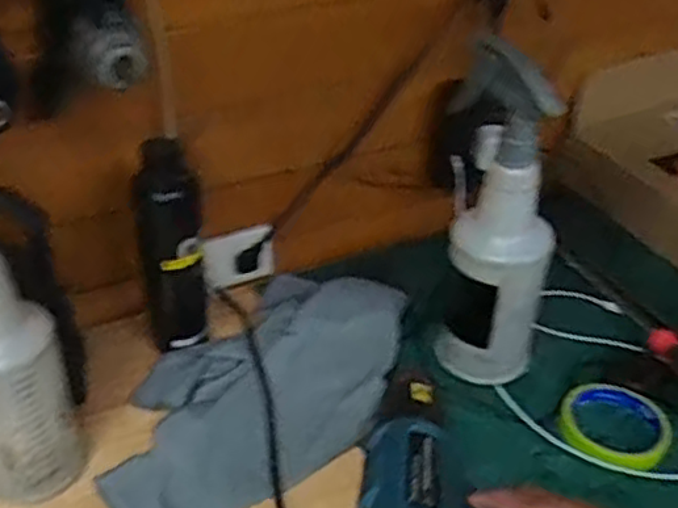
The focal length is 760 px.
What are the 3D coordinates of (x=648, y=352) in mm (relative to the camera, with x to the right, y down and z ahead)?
(289, 93, 742)

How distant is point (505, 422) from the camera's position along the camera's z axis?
0.68 m

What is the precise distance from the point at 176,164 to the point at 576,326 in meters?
0.43

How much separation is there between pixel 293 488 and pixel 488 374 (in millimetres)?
214

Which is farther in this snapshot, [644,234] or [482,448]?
[644,234]

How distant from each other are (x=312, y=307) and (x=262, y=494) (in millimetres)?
211

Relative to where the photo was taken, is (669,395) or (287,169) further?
(287,169)

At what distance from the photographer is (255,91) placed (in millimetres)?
836

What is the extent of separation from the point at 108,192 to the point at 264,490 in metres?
0.32

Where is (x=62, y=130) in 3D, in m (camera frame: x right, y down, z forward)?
(-0.253, -0.113, 0.676)

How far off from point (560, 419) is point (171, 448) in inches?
13.47

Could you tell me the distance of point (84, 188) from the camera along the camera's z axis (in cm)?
70.5

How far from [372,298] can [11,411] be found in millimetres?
377

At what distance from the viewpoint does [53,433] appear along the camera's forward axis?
1.845 ft

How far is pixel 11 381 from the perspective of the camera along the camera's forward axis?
1.718 feet

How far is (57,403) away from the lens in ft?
1.84

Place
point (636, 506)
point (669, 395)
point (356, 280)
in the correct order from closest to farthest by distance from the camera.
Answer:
1. point (636, 506)
2. point (669, 395)
3. point (356, 280)

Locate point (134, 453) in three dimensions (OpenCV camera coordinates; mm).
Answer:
(-177, 174, 640)

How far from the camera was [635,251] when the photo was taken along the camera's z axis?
3.017ft

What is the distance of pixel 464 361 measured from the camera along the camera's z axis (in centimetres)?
71.6

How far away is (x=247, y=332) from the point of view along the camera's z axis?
74.6 cm

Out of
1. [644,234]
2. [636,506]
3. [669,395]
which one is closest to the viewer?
[636,506]

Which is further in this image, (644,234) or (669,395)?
(644,234)
